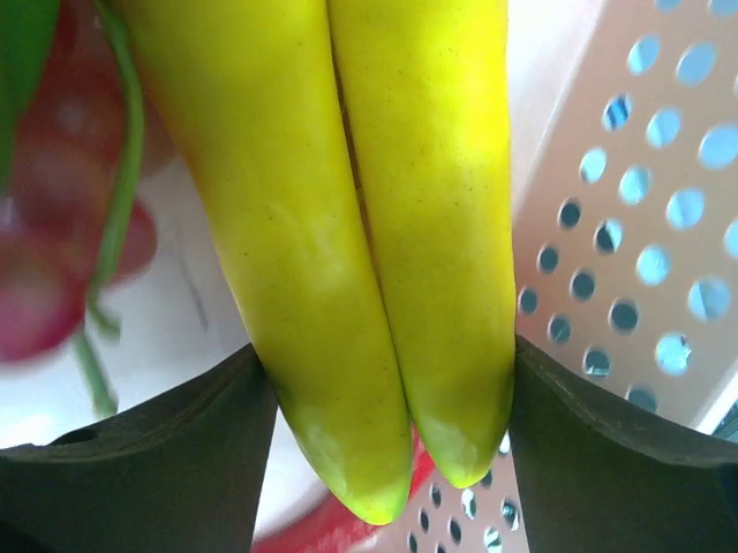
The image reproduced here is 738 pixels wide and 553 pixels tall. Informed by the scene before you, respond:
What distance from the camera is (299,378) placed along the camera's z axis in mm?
115

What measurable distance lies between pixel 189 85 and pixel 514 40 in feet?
0.291

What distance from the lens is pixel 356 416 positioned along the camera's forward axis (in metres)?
0.119

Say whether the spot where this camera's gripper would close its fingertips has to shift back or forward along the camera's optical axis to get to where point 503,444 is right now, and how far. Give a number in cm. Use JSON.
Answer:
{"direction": "forward", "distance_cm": 2.8}

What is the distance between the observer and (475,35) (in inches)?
3.49

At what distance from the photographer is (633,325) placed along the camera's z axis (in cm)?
12.2

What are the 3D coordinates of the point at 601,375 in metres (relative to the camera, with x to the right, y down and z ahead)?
(0.062, 0.026, 0.129)

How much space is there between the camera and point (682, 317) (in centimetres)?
11.3

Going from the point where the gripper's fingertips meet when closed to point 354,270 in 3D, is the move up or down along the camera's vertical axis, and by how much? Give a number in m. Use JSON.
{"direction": "up", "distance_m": 0.022}

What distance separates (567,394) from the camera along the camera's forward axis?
0.309ft

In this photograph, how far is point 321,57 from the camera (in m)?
0.090

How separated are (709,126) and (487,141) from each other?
2.25 inches

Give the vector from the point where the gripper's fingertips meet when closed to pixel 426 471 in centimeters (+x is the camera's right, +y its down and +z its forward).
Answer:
(1.8, 6.4, 6.4)

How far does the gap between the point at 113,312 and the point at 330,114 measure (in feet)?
0.278

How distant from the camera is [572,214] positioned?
14.1 centimetres

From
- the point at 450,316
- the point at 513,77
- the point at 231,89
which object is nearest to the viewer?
the point at 231,89

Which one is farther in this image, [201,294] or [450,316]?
[201,294]

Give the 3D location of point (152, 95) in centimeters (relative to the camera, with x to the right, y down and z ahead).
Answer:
(-4.0, -3.4, 9.5)

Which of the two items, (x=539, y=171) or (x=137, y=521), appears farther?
(x=539, y=171)

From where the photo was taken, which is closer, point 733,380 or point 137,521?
point 137,521

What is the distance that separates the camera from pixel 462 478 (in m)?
0.131

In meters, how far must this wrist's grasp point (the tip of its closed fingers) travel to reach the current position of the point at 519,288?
0.046

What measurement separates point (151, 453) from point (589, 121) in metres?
0.134

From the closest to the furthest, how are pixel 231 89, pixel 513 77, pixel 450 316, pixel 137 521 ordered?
1. pixel 137 521
2. pixel 231 89
3. pixel 450 316
4. pixel 513 77

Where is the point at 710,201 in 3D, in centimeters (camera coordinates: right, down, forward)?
(7.8, -1.7, 10.9)

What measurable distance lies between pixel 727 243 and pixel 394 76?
82 millimetres
